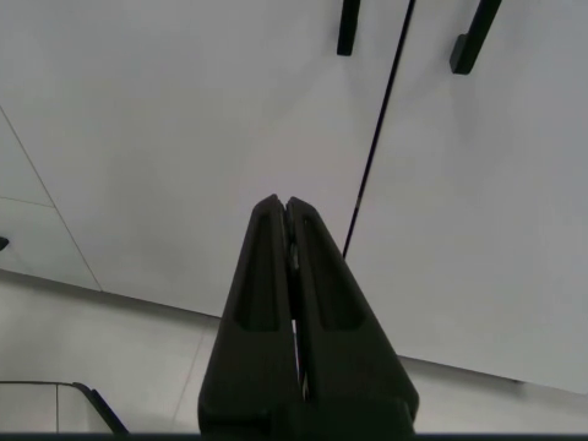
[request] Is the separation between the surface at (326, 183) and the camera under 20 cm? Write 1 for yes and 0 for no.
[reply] 0
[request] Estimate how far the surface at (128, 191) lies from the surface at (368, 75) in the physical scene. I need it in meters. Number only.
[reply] 0.301
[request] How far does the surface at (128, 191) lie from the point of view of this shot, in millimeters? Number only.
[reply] 457
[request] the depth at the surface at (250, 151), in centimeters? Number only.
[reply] 37.7
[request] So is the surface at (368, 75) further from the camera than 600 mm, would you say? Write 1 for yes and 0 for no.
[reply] 0
